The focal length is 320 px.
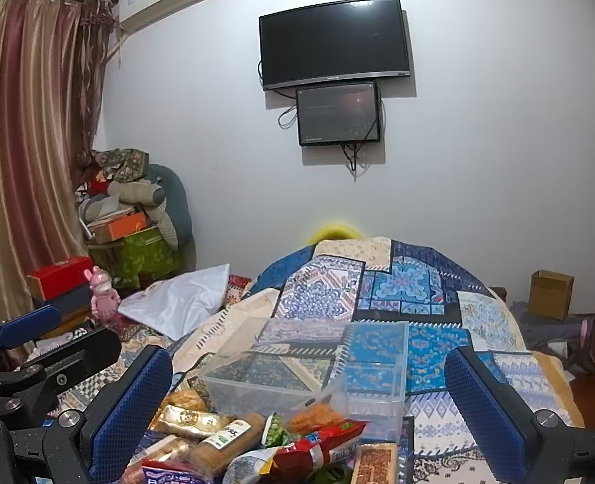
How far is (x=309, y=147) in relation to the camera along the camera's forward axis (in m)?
1.587

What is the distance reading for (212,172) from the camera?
5.913 feet

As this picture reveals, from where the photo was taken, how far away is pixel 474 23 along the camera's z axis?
1.133 meters

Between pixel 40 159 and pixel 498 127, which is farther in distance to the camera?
pixel 40 159

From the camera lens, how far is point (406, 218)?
152.0cm

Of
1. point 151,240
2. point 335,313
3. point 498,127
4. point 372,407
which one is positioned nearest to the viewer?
point 372,407

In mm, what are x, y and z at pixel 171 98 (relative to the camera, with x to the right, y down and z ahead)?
(-787, -898, 1768)

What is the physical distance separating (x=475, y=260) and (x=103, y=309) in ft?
5.519

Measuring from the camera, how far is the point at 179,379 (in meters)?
0.480

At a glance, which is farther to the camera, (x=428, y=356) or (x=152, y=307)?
(x=152, y=307)

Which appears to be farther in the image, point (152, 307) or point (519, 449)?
point (152, 307)

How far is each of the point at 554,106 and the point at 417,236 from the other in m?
1.014

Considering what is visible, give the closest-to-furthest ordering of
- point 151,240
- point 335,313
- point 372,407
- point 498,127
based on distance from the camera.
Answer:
point 372,407 → point 335,313 → point 498,127 → point 151,240

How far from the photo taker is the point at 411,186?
4.826ft

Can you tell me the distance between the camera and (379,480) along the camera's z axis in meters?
0.212

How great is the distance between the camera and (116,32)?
5.736ft

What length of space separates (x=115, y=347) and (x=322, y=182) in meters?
1.539

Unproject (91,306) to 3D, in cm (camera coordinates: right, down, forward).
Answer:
(-83.4, 24.7, 110.1)

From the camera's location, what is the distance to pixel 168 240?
1775mm

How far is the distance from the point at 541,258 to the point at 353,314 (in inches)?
51.49

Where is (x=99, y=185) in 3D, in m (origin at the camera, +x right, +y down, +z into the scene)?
(-1.278, -0.377, 1.796)

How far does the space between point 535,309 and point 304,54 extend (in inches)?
63.15

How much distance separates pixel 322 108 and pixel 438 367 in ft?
4.253
